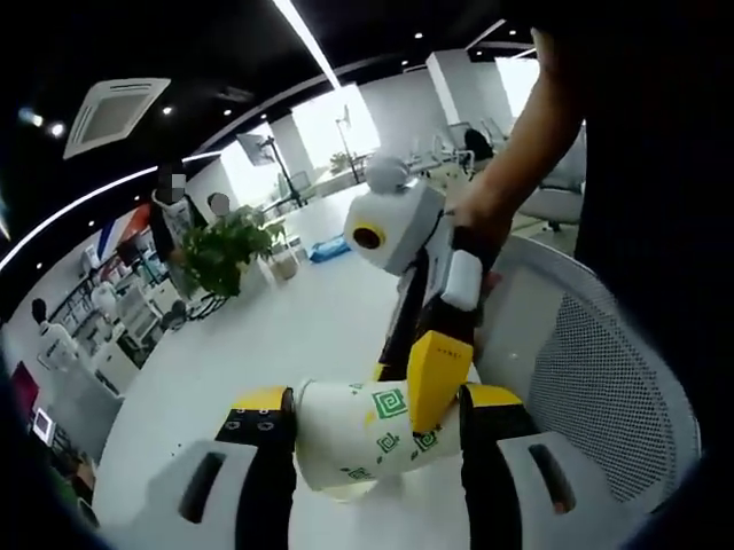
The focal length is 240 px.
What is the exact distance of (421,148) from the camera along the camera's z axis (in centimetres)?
434.9

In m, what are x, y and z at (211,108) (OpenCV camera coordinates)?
(-2.943, -3.034, 2.894)

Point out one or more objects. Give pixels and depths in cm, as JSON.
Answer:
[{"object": "white table", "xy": [286, 334], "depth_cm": 53.2}, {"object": "printed cup", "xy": [367, 435], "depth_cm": 9.1}]

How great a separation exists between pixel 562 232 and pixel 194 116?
5427 mm

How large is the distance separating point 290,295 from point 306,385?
618 millimetres

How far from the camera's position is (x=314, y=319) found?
545mm

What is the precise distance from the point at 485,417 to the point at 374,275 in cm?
54.8

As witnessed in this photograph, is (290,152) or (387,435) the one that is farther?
(290,152)

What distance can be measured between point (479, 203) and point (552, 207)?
63.76 inches

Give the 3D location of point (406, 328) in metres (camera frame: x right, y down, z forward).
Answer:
(0.027, 0.044, 0.194)

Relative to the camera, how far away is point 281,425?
0.245ft

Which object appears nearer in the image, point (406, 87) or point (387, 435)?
point (387, 435)

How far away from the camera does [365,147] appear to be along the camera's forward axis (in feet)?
16.059

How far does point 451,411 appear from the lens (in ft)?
0.334

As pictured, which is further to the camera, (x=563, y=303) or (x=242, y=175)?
(x=242, y=175)

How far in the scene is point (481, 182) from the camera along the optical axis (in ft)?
0.667

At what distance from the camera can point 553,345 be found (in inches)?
8.88

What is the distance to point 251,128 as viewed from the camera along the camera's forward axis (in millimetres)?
4583
